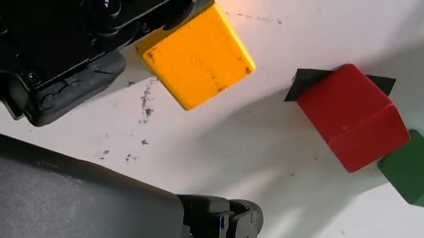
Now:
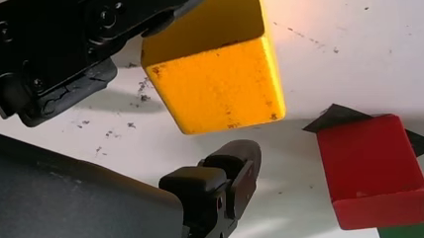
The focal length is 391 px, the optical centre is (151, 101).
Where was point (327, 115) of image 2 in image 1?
[297, 80]
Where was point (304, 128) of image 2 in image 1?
[285, 99]
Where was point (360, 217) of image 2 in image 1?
[357, 151]
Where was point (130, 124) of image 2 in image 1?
[143, 142]
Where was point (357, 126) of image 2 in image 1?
[325, 82]
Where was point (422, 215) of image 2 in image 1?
[404, 132]
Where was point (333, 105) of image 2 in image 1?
[298, 70]
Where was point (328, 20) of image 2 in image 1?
out of view
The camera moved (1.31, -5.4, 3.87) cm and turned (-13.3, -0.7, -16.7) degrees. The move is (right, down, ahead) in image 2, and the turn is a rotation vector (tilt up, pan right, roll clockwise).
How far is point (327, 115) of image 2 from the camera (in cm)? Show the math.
Same point in image 1: (297, 80)
Lens distortion: small
With the camera's turn undone = (297, 80) rotated by (13.3, 0.7, 16.7) degrees = (320, 33)
Parallax in y = 33 − 115 = -82 px
Pixels from centre = 33 − 101 = -68 px
Depth = (focal length × move down − pixels from centre × move ahead) ÷ parallax = (391 × (-5.4) − (-68) × 3.87) ÷ (-82) = (-2111.4 − (-263.16)) ÷ (-82) = -1848.24 ÷ (-82) = 22.5 cm
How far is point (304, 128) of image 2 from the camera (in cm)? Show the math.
Same point in image 1: (285, 99)
Lens distortion: small
With the camera's turn undone = (285, 99) rotated by (13.3, 0.7, 16.7) degrees = (301, 48)
Parallax in y = 48 − 128 = -80 px
Pixels from centre = 48 − 101 = -53 px
Depth = (focal length × move down − pixels from centre × move ahead) ÷ parallax = (391 × (-5.4) − (-53) × 3.87) ÷ (-80) = (-2111.4 − (-205.11)) ÷ (-80) = -1906.29 ÷ (-80) = 23.8 cm
